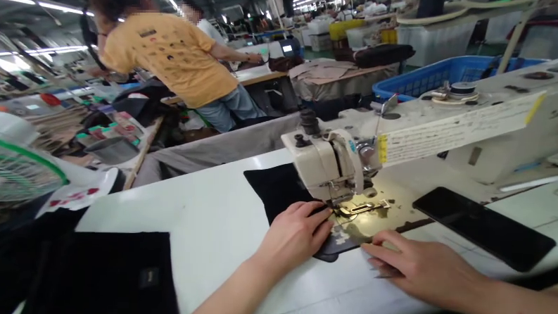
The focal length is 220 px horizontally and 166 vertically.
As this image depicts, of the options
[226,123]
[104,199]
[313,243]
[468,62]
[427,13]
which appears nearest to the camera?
[313,243]

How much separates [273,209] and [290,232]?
11.7cm

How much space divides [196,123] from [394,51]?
1.499 m

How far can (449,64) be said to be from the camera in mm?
1151

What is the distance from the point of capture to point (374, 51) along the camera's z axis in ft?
4.565

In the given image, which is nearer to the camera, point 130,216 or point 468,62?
point 130,216

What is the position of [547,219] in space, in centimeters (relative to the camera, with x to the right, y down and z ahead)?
(40.2, 12.4, 26.0)

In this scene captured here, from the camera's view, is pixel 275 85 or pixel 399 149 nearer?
pixel 399 149

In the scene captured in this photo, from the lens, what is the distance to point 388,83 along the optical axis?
40.56 inches

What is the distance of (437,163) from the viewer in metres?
0.410

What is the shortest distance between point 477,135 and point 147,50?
149.6 cm

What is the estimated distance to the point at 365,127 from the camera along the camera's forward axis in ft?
0.780

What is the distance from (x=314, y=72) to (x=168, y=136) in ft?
3.571

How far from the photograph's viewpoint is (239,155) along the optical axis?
1129 millimetres

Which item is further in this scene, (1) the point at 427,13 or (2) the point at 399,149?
(1) the point at 427,13

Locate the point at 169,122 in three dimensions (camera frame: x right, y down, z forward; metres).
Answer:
(-0.747, -0.311, 1.706)

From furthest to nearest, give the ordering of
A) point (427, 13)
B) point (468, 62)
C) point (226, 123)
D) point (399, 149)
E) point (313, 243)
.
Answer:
point (226, 123) → point (468, 62) → point (427, 13) → point (313, 243) → point (399, 149)

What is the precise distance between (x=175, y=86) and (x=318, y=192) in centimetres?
146.4

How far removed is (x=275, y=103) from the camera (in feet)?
7.020

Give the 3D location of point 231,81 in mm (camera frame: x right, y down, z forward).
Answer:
(-274, -614, 1457)

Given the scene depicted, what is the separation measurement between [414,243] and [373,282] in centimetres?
9.0

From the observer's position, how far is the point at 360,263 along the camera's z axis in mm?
291

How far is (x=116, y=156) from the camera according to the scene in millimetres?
983
